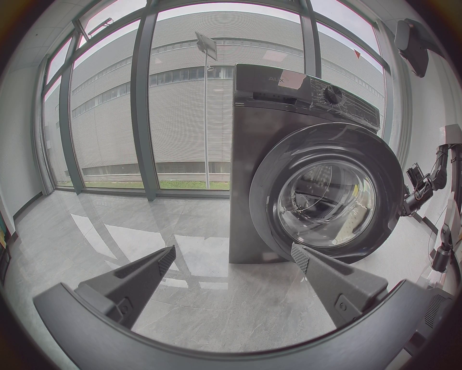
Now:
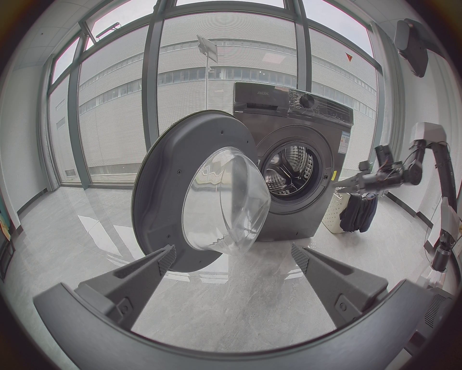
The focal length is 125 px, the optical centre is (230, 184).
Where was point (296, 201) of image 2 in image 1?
[310, 221]
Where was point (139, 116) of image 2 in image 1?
[130, 116]
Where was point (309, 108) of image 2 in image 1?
[336, 104]
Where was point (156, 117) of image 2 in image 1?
[147, 117]
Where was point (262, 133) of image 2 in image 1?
[275, 136]
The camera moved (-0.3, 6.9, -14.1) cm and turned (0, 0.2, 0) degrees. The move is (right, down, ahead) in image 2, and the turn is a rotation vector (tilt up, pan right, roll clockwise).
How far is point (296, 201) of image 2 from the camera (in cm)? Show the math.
Match in image 1: (310, 221)
Lens distortion: too large to triangulate
Depth ≈ 61.0 cm
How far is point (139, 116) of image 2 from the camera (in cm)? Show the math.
Match in image 1: (130, 116)
Lens distortion: too large to triangulate
Depth ≈ 103.7 cm
